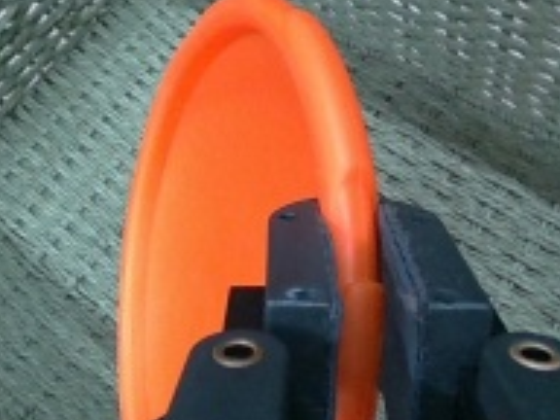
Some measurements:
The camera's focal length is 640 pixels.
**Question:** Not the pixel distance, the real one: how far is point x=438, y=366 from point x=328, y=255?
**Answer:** 2.2 cm.

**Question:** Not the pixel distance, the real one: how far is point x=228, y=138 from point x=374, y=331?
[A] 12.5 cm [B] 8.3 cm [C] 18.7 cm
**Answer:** [A]

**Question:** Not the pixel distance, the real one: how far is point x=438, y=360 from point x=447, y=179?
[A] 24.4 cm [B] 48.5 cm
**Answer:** [A]

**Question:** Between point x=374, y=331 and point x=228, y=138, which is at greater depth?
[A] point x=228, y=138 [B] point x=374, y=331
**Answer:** [A]

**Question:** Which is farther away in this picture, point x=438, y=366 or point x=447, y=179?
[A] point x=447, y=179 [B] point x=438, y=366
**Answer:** [A]

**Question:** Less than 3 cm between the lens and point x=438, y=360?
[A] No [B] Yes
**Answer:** [A]

